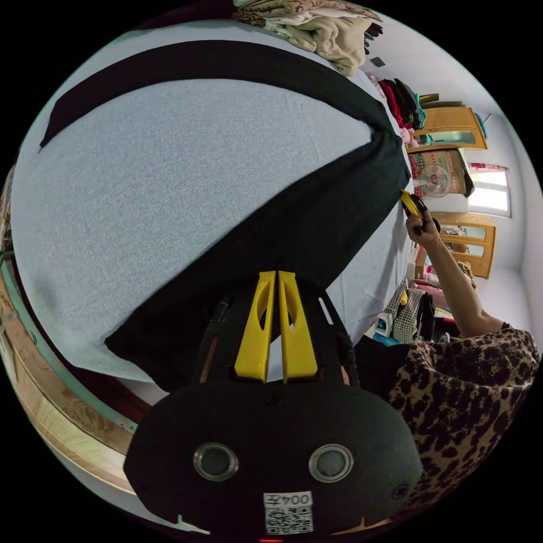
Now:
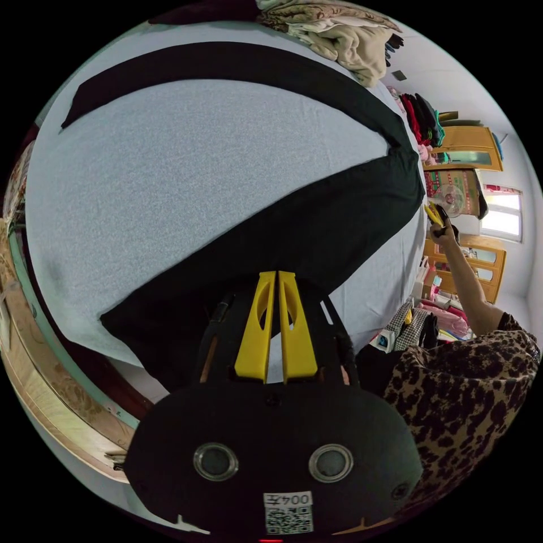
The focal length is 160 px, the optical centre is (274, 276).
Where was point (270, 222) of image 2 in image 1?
[265, 221]
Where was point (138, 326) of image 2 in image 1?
[145, 343]
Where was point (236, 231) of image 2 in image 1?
[233, 234]
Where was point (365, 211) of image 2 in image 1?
[356, 200]
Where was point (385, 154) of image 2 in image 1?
[369, 140]
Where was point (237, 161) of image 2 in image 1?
[227, 162]
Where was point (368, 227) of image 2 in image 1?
[360, 216]
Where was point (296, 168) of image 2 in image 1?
[286, 165]
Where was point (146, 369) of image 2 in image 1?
[156, 382]
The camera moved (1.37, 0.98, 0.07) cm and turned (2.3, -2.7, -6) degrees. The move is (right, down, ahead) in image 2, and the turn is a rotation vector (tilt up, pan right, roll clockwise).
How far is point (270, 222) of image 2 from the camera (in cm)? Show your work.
Match in image 1: (265, 221)
Lens distortion: small
With the camera's turn undone = (265, 221) rotated by (-2.3, 2.7, 6) degrees = (278, 228)
Parallax in x = 278 − 270 = 8 px, too small to triangulate
Depth ≈ 24.7 cm
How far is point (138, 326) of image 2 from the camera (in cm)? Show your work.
Match in image 1: (145, 343)
Lens distortion: too large to triangulate
Depth ≈ 17.4 cm
